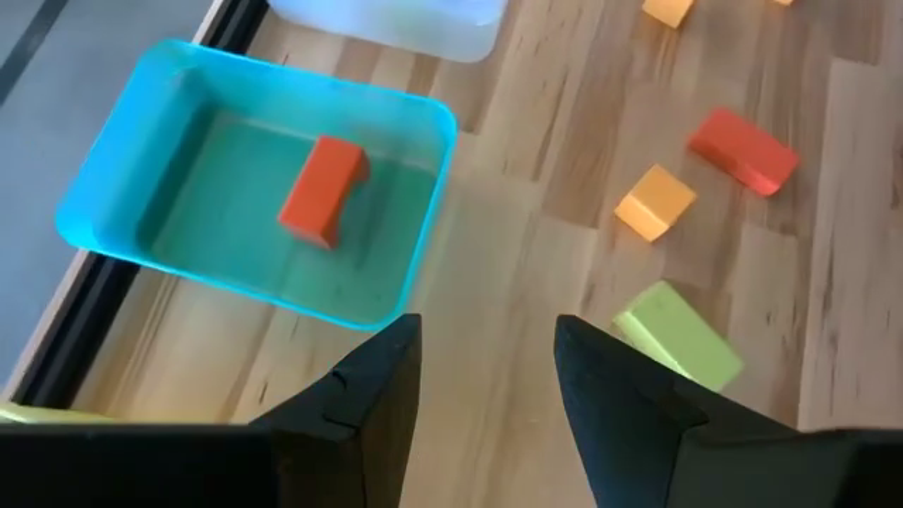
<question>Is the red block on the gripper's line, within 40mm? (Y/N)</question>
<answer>N.</answer>
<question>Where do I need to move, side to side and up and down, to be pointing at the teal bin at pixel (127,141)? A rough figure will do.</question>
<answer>You'd go 196mm left and 30mm up.</answer>
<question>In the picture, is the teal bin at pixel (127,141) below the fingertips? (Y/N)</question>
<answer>N.</answer>
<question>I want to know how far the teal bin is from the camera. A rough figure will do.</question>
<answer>It's roughly 256mm from the lens.</answer>
